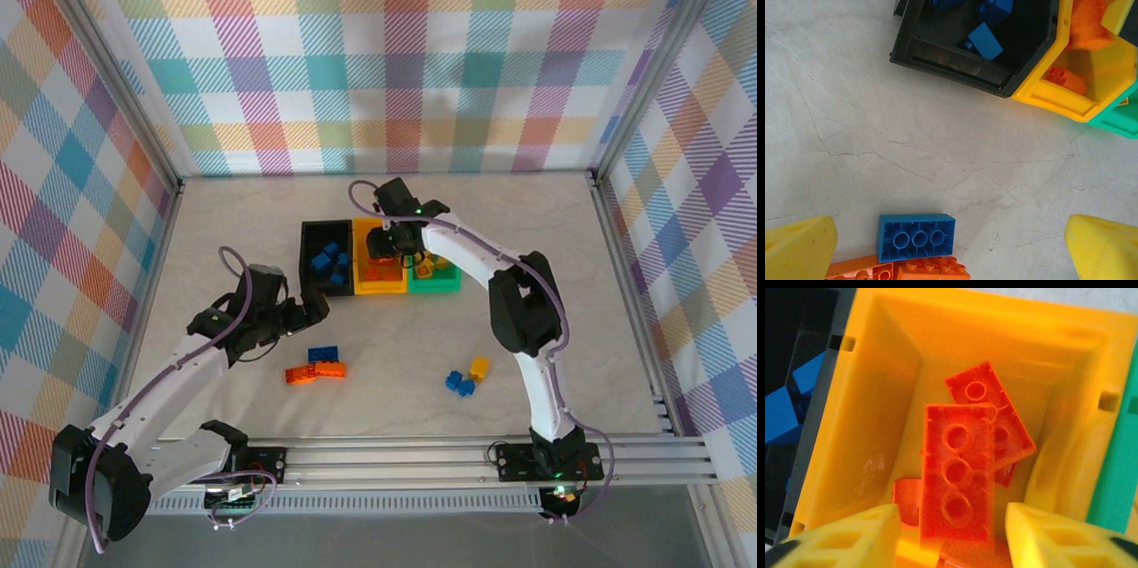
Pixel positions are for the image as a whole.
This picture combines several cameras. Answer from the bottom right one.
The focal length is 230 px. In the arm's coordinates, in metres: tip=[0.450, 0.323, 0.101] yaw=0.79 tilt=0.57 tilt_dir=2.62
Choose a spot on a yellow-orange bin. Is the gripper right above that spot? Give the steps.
Yellow-orange bin: at (875, 375)
Spot straight below the gripper: (955, 509)
Offset right in the picture ~ -0.043 m
Offset up in the picture ~ 0.066 m
Picture right, in the arm's axes = (cos(yaw), sin(yaw)) = (cos(0.79), sin(0.79)) = (0.704, 0.710)
Picture up, in the arm's axes = (-sin(yaw), cos(yaw)) = (-0.710, 0.704)
Move = offset right * picture right + offset up * picture up = -0.043 * (0.704, 0.710) + 0.066 * (-0.710, 0.704) = (-0.077, 0.016) m
New position = tip + move = (0.450, 0.323) + (-0.077, 0.016) = (0.373, 0.339) m
Length of the move = sqrt((-0.077)**2 + 0.016**2) = 0.079 m
Lined up (within 0.02 m)? 0.079 >= 0.02, so no
